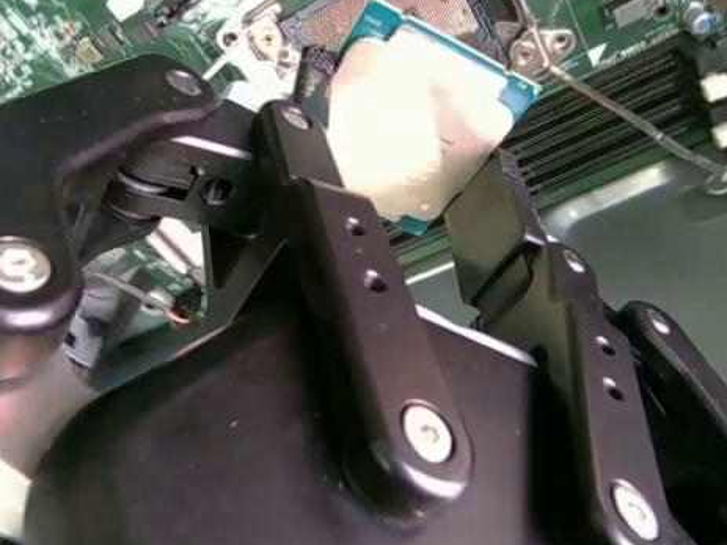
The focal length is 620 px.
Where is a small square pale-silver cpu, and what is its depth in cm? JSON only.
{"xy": [423, 131], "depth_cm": 14.6}
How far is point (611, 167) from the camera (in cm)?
23.1
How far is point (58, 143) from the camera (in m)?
0.08
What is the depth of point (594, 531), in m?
0.06
